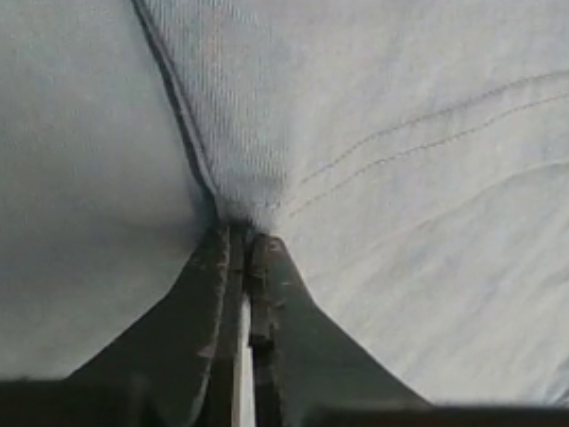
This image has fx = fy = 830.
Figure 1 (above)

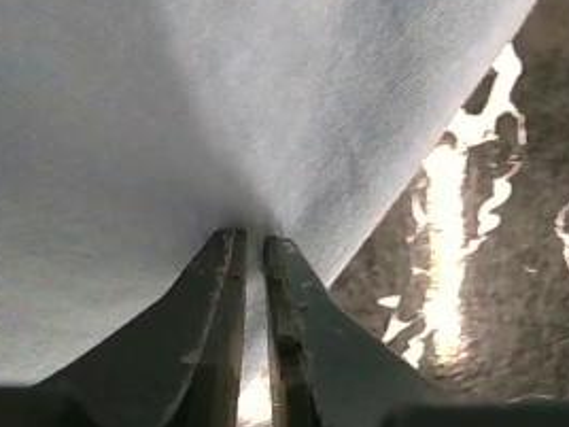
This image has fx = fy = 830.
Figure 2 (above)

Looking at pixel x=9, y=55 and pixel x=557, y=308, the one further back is pixel x=557, y=308.
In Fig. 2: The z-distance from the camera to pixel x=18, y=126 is 127mm.
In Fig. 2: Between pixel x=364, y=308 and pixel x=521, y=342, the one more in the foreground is pixel x=364, y=308.
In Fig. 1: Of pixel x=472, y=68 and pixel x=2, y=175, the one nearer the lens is pixel x=2, y=175.
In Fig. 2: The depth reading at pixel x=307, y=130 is 142mm.
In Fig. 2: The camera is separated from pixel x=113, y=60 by 124mm.
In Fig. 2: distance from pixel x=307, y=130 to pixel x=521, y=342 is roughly 97mm
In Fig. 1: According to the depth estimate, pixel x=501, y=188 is 214mm from the camera.
